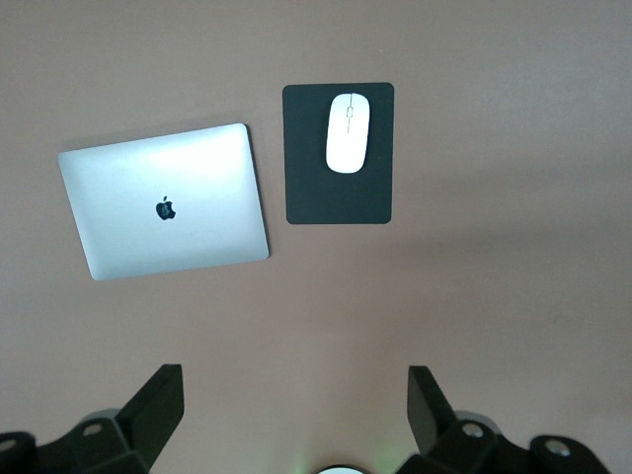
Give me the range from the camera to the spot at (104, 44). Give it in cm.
55.9 centimetres
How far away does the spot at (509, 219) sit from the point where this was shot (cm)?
58.9 centimetres
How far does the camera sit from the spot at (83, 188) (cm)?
60.2 centimetres
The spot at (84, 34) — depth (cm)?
55.7 centimetres
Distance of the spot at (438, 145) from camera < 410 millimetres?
no
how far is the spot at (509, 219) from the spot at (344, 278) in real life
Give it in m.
0.272 metres
